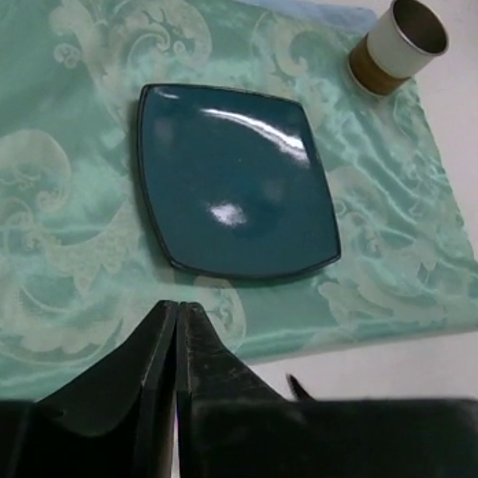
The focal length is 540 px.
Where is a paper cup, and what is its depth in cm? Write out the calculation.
Location: (407, 36)
Endpoints: (360, 84), (431, 13)
Apparent size = sqrt((431 - 360)**2 + (84 - 13)**2) = 100 px
True size ~ 10.5 cm
Depth = focal length * true size / apparent size = 540 * 10.5 / 100 = 56.7 cm
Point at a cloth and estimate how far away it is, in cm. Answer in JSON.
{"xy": [33, 266], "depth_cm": 38.4}
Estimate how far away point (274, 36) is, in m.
0.564
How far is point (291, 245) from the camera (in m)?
0.464
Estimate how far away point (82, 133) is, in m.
0.434
